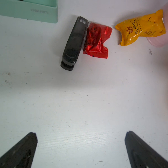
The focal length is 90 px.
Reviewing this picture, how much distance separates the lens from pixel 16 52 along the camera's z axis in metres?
0.189

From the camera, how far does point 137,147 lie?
7.8 cm

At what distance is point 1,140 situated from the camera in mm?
175

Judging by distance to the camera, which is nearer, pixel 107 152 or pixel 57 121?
pixel 57 121

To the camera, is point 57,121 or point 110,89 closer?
point 57,121

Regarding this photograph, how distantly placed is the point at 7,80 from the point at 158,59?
1.293ft

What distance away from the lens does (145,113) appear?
0.264 meters

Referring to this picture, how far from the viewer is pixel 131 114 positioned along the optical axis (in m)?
0.251

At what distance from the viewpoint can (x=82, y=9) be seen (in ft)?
0.753

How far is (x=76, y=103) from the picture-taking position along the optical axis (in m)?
0.215

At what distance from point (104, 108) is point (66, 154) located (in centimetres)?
12.8

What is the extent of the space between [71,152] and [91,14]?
1.016ft

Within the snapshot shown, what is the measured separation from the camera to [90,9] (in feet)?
0.772

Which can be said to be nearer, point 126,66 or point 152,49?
point 126,66

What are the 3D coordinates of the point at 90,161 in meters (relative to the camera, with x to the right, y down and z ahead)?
(0.015, 0.166, 0.218)

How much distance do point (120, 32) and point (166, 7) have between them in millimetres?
107

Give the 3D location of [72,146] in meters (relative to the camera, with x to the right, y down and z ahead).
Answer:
(-0.025, 0.130, 0.209)
